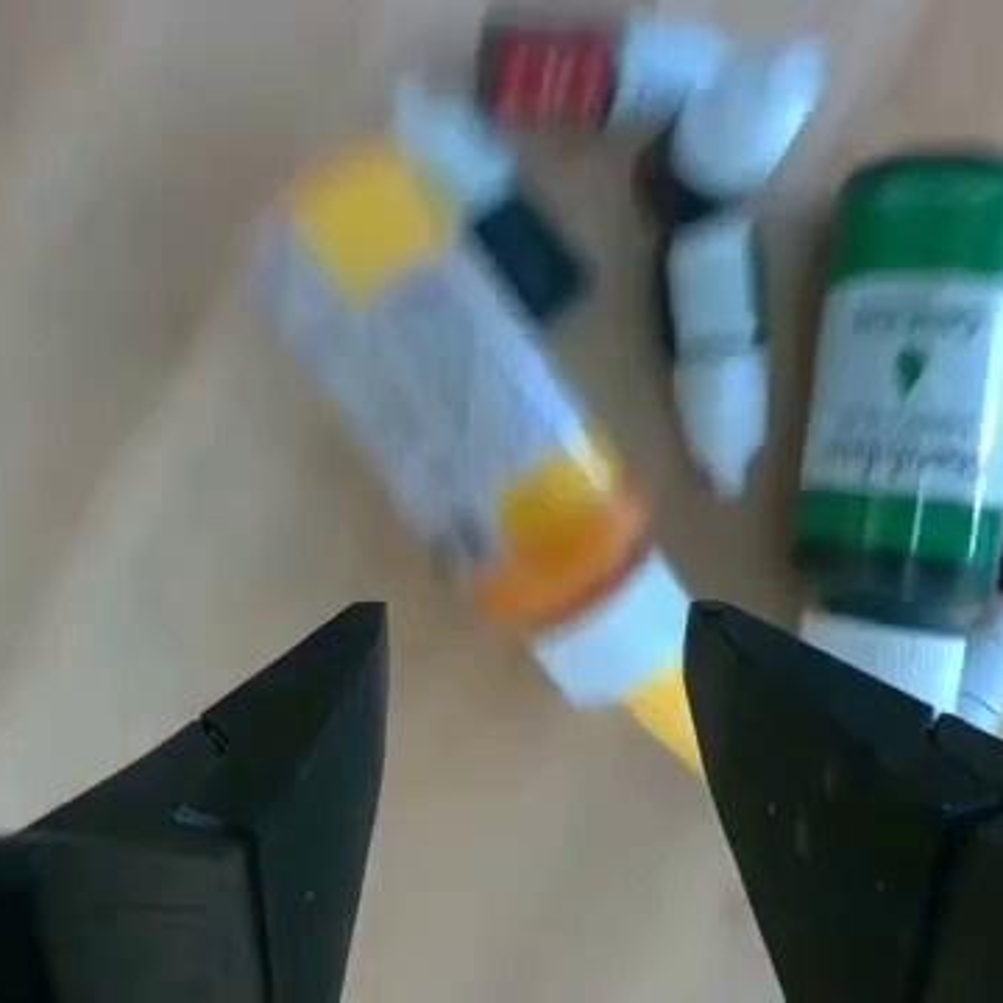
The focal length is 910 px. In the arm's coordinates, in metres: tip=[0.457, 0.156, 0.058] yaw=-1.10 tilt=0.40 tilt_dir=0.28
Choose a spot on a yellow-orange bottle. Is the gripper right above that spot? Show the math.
Yellow-orange bottle: at (469, 419)
Going straight down, the gripper lands at: (519, 624)
Error right in the image ≈ -0.008 m
Error up in the image ≈ 0.032 m
Image right, in the arm's axes = (cos(yaw), sin(yaw)) = (cos(-1.10), sin(-1.10)) = (0.454, -0.891)
Image up, in the arm's axes = (-sin(yaw), cos(yaw)) = (0.891, 0.454)
Move = error right · image right + error up · image up = -0.008 · (0.454, -0.891) + 0.032 · (0.891, 0.454) = (0.025, 0.022) m
Target = tip + move = (0.457, 0.156) + (0.025, 0.022) = (0.482, 0.178) m
Length of the move = √(0.025² + 0.022²) = 0.033 m
Lined up (within 0.02 m)? 0.033 ≥ 0.02, so no
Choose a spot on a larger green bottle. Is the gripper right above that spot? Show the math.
Larger green bottle: at (915, 391)
Going straight down, the gripper lands at: (519, 624)
Error right in the image ≈ 0.065 m
Error up in the image ≈ 0.038 m
Image right, in the arm's axes = (cos(yaw), sin(yaw)) = (cos(-1.10), sin(-1.10)) = (0.454, -0.891)
Image up, in the arm's axes = (-sin(yaw), cos(yaw)) = (0.891, 0.454)
Move = error right · image right + error up · image up = 0.065 · (0.454, -0.891) + 0.038 · (0.891, 0.454) = (0.063, -0.041) m
Target = tip + move = (0.457, 0.156) + (0.063, -0.041) = (0.520, 0.115) m
Length of the move = √(0.063² + (-0.041)²) = 0.075 m
Lined up (within 0.02 m)? 0.075 ≥ 0.02, so no
